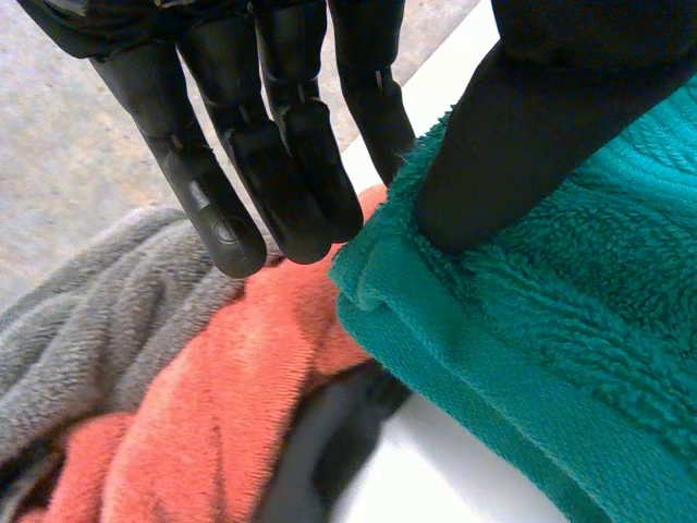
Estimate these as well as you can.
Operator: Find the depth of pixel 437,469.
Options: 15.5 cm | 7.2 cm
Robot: 15.5 cm
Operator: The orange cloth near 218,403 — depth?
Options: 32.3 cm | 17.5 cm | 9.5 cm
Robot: 17.5 cm
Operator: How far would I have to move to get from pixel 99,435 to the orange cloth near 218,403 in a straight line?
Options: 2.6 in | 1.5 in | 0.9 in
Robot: 2.6 in
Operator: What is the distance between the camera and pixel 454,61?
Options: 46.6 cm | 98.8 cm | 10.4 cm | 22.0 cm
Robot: 46.6 cm
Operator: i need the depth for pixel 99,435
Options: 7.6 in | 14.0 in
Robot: 7.6 in
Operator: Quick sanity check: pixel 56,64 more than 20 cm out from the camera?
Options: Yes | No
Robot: Yes
